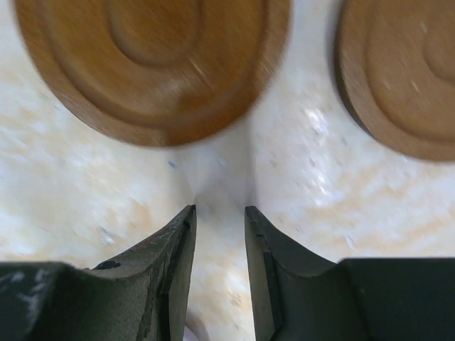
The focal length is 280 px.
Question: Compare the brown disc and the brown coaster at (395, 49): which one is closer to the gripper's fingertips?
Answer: the brown disc

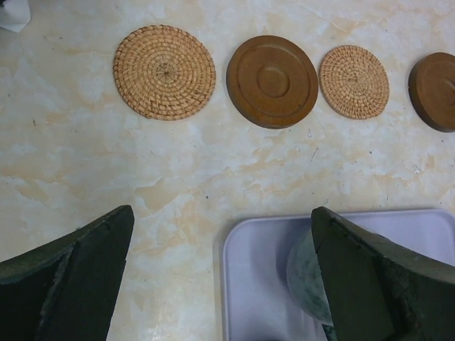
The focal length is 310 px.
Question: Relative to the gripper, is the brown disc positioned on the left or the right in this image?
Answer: right

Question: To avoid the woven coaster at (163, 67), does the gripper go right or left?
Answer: right

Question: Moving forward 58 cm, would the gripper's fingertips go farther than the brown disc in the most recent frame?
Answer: yes

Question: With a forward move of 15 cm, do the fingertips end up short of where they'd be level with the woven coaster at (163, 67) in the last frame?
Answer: yes

